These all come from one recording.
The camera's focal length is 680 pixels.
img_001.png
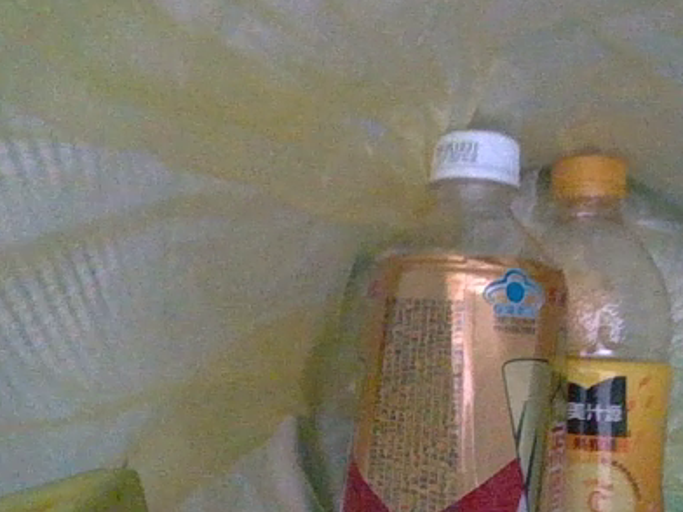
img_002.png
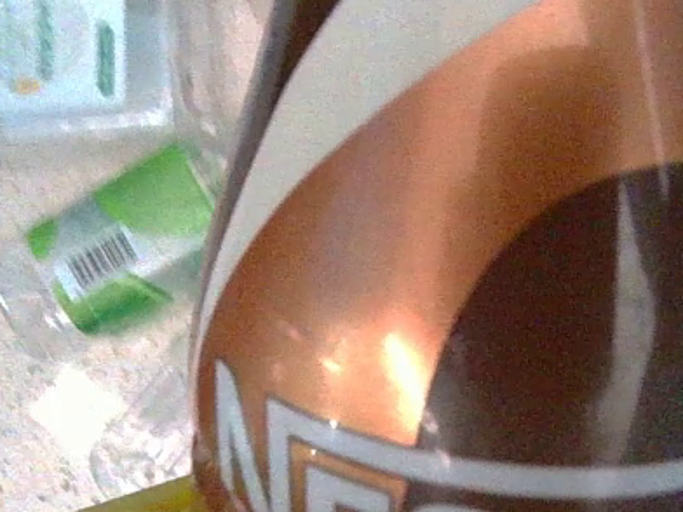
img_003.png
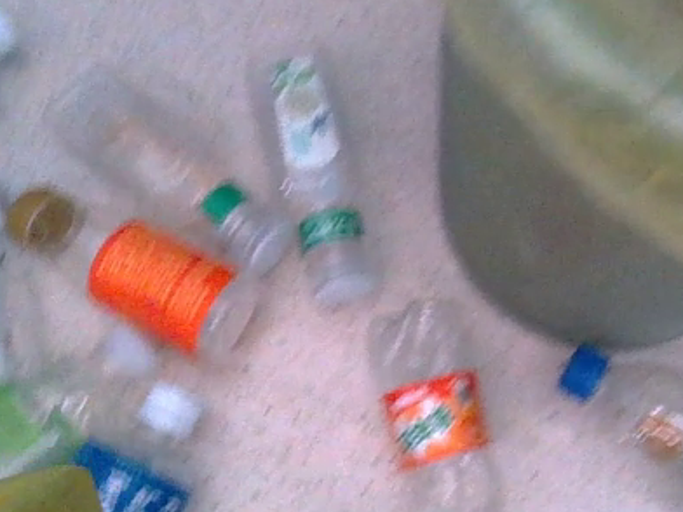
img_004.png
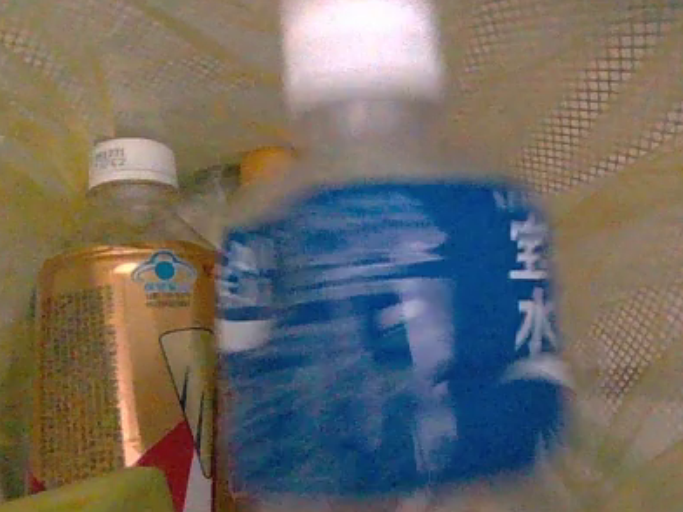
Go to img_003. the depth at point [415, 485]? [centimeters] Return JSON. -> {"estimate_cm": 35.8}
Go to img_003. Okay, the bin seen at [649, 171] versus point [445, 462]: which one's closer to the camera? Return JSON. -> {"estimate": "bin seen at [649, 171]"}
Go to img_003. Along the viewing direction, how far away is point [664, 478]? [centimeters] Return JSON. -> {"estimate_cm": 38.6}
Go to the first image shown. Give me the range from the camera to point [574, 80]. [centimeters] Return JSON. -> {"estimate_cm": 18.5}
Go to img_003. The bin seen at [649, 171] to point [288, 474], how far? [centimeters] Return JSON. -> {"estimate_cm": 29.7}
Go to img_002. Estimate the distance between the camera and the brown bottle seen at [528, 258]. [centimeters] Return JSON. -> {"estimate_cm": 4.7}
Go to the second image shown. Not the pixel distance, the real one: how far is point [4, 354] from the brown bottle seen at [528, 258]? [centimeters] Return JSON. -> {"estimate_cm": 34.9}
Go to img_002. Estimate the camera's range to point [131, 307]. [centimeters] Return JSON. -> {"estimate_cm": 28.9}
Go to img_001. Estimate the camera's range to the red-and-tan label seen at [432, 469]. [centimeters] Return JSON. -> {"estimate_cm": 18.4}
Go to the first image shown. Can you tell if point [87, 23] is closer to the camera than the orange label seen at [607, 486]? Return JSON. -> {"estimate": true}
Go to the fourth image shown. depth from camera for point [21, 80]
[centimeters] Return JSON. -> {"estimate_cm": 19.1}
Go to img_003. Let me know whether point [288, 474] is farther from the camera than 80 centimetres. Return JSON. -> {"estimate": false}
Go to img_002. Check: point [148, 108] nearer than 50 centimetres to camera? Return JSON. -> {"estimate": true}
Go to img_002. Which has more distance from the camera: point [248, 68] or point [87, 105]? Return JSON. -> {"estimate": "point [248, 68]"}
